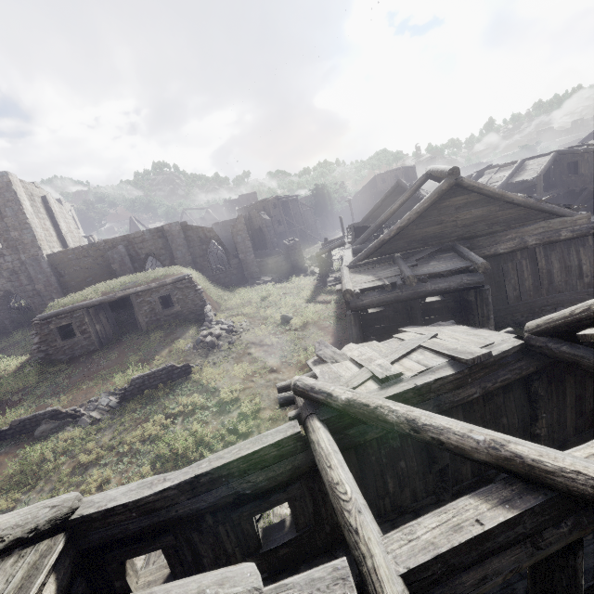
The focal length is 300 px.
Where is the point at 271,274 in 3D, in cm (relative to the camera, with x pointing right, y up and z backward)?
(-246, 219, -2858)

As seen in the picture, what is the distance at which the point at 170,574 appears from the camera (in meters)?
5.68

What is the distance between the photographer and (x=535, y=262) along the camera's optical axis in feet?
37.5

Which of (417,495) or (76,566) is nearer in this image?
(76,566)

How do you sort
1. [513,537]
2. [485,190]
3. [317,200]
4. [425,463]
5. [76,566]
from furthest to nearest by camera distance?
[317,200], [485,190], [425,463], [76,566], [513,537]

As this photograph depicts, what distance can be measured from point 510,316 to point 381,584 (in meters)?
12.2

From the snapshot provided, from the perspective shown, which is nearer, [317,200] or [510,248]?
[510,248]

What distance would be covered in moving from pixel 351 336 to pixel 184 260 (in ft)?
63.0

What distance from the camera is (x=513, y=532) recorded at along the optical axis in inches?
124

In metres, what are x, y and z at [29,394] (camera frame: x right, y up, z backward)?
(-13.17, -4.82, -14.61)

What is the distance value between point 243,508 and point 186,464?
5.22 metres

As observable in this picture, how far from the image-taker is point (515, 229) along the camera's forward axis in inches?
445

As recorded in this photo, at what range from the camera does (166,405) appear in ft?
39.7

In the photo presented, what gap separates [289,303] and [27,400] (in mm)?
14171

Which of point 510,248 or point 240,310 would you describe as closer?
point 510,248

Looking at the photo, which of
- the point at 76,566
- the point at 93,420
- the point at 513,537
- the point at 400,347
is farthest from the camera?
the point at 93,420

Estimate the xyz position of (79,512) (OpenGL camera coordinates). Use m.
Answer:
(-3.54, -3.51, -4.84)

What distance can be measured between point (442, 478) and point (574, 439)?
3299 mm

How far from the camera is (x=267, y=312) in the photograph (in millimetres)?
18109

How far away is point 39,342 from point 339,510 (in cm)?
1927

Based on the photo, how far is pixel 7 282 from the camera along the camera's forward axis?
22.0 metres

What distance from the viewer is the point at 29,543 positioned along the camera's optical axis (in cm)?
443

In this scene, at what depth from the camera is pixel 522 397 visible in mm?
6234
